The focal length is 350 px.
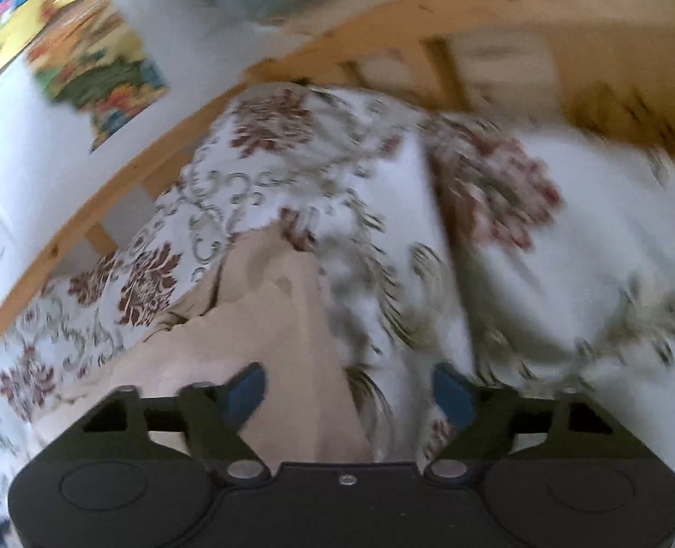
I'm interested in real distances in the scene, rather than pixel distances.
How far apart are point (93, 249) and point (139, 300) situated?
0.319 metres

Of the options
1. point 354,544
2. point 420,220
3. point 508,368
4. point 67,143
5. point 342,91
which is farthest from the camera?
point 67,143

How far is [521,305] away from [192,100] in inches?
32.30

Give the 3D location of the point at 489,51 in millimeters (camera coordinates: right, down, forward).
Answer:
(147, -222, 268)

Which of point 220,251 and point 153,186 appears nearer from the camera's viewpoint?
point 220,251

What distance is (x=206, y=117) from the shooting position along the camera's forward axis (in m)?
0.677

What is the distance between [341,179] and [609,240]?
0.933 ft

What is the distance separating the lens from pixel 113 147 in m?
0.653

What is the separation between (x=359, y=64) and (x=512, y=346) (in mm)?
456

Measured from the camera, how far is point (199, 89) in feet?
2.278

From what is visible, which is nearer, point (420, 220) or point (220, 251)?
point (420, 220)

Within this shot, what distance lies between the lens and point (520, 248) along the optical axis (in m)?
0.150

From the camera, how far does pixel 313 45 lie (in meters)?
0.466

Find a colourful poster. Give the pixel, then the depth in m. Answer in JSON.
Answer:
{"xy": [107, 77], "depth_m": 0.580}

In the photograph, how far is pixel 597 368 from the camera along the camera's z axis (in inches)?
3.95

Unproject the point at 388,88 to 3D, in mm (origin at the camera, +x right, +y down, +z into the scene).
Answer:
(68, -256, 424)

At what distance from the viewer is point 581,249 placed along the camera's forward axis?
0.125 meters

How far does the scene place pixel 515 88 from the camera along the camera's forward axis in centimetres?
27.5
